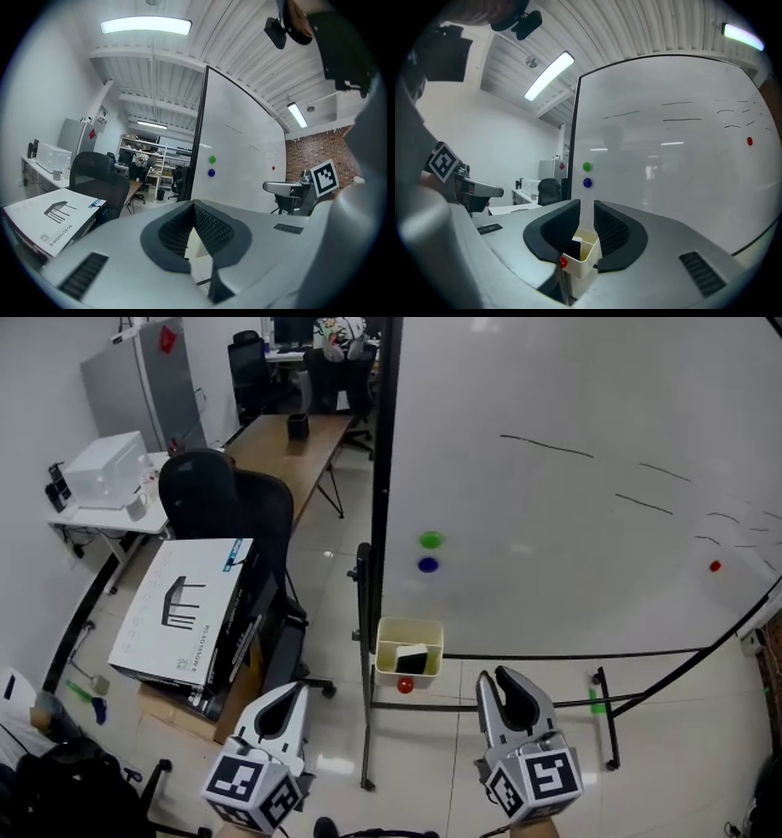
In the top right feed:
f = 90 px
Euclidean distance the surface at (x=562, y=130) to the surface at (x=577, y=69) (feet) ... 7.0
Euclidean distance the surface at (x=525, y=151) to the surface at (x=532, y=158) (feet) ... 0.9
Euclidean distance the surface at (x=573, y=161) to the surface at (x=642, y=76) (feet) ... 1.5
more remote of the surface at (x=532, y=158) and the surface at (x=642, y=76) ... surface at (x=532, y=158)
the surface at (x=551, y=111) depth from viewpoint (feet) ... 8.6
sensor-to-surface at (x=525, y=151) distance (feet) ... 7.0
